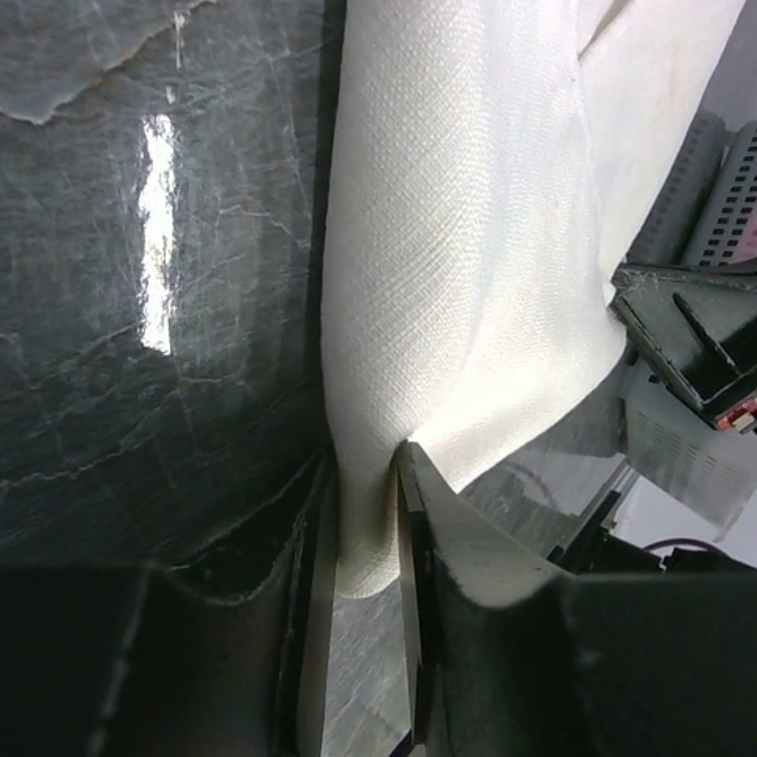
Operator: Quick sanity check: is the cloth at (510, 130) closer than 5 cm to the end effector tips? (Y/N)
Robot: N
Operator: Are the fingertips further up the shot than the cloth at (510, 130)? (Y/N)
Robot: N
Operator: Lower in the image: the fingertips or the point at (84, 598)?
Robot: the point at (84, 598)
